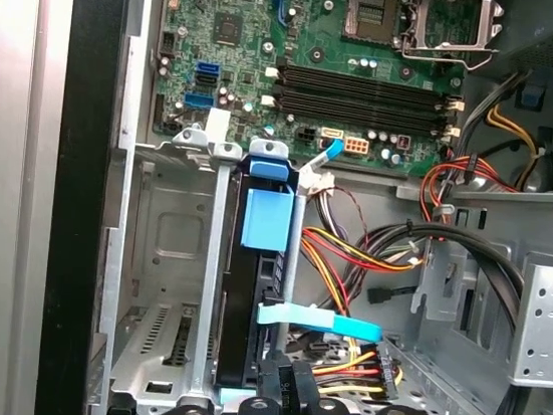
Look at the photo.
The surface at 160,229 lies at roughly 32.2 cm from the camera.
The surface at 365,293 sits 35.1 cm from the camera.
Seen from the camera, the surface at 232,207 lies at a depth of 18.5 cm.
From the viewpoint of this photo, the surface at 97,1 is 14.8 cm away.
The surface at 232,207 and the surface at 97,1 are 9.7 cm apart.
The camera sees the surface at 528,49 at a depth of 28.8 cm.
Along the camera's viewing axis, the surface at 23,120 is 30.7 cm out.
